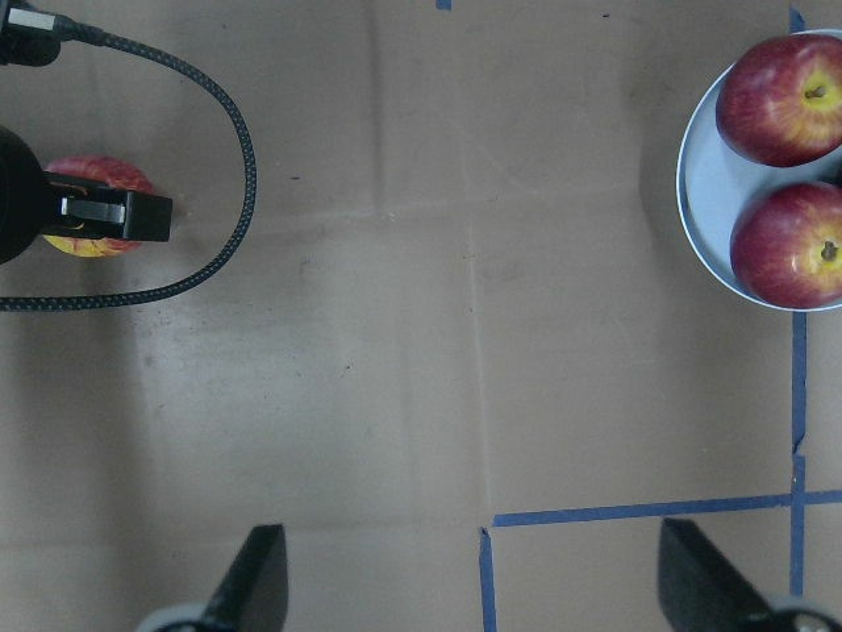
What lateral offset separates the apple at (779, 102) from the gripper's fingertips, in inches? A rough figure will do. Don't use digits.
=> right by eight inches
Need the left-right offset of the plate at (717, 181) wrt the fingertips. Answer in inches. A rough figure will do. Don't use digits.
=> right by seven inches
Approach-axis distance from fingertips to the plate, please. Answer in inches. A rough figure will do. Don't use digits.
=> eleven inches
Along the approach direction, how far is the apple at (779, 102) past the fingertips, in inches? A rough figure will do. Don't use digits.
=> eight inches
Which direction along the image's vertical axis must the gripper shift to point at the apple at (779, 102)?
=> up
